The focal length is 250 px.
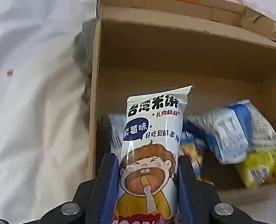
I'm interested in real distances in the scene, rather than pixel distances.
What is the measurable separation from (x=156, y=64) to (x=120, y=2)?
151 millimetres

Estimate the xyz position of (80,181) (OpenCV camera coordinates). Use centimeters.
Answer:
(-7.1, 8.5, 28.8)

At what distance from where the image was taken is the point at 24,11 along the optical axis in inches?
15.12

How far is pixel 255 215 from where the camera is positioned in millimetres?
295

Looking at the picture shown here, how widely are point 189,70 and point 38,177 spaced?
257 mm

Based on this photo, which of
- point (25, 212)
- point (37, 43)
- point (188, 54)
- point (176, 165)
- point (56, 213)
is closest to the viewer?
point (56, 213)

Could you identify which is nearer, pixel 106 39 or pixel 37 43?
pixel 106 39

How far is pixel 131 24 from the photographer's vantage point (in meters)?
0.259

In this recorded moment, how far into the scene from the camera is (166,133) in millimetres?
121

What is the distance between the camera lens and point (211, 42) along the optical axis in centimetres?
29.0

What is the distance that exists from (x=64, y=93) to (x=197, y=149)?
0.204 m

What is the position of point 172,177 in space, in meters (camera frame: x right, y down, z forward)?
(0.015, 0.029, 0.106)

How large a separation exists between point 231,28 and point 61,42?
293 mm

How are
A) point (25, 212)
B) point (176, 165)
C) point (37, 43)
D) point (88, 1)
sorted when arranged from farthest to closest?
point (88, 1), point (37, 43), point (25, 212), point (176, 165)

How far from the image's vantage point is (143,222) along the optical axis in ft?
0.322

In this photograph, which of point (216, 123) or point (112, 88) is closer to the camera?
point (216, 123)

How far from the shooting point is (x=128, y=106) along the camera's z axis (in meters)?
0.137

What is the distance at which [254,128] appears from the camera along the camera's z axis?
0.270 meters

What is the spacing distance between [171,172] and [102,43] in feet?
0.702

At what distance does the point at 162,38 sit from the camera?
0.283 meters

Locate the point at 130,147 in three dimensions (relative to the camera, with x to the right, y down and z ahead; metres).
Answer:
(-0.004, 0.018, 0.122)

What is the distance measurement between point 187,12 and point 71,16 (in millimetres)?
222

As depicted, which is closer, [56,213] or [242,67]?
[56,213]
